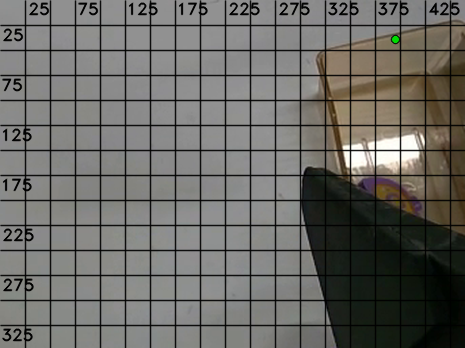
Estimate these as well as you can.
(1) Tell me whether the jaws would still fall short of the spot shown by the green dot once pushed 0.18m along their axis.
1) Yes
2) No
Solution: 2
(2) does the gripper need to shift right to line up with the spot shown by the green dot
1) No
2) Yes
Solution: 2
